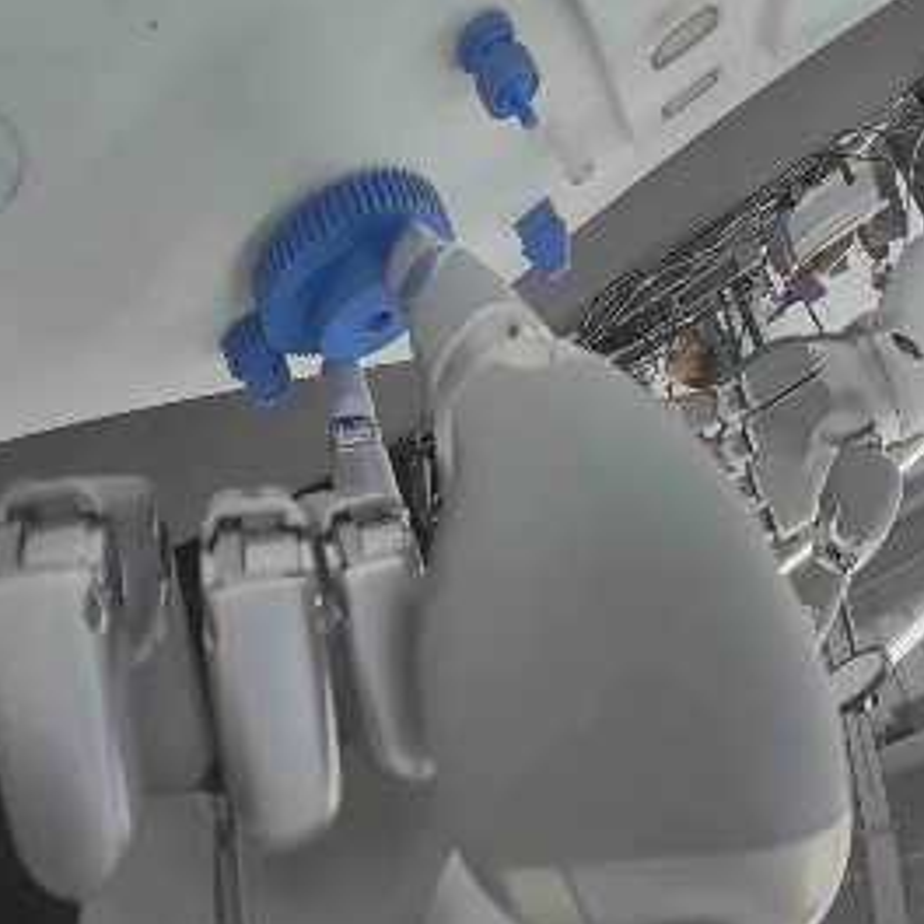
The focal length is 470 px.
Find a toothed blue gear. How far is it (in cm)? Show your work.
Position in the image: (320, 281)
Edges: (304, 352), (392, 170)
Size in pixels = √((392 - 304)² + (352 - 170)²) = 202 px
Real size ≈ 5.3 cm
Depth = focal length · real size / size in pixels = 470 · 5.3 / 202 = 12.3 cm
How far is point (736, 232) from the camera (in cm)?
49.8
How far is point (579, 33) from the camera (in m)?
0.102
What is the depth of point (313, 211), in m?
0.106
